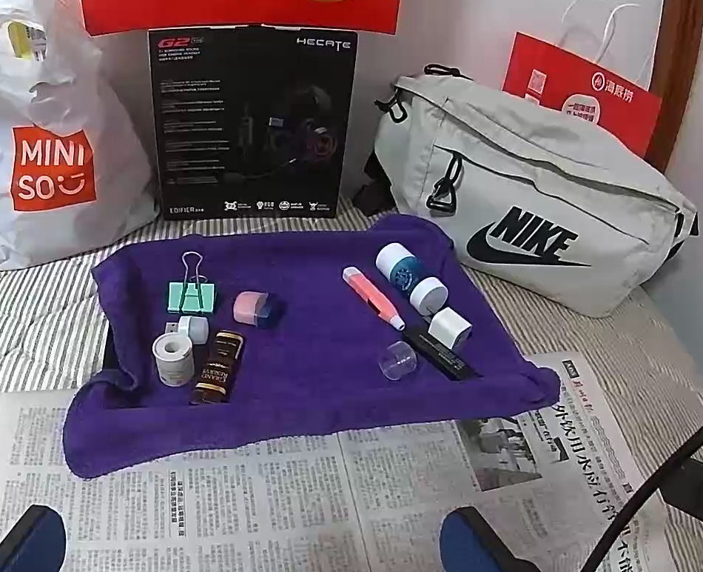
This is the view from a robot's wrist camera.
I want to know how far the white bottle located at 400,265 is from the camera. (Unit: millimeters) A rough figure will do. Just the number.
440
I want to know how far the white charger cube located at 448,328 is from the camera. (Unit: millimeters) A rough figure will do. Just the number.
390
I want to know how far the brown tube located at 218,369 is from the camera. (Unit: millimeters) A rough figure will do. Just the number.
327
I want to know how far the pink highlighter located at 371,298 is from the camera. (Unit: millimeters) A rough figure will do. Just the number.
426
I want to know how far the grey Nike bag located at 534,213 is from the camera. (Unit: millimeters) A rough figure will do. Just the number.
463
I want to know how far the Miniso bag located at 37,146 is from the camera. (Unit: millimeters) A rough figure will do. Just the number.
334
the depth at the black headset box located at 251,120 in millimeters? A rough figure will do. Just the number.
460
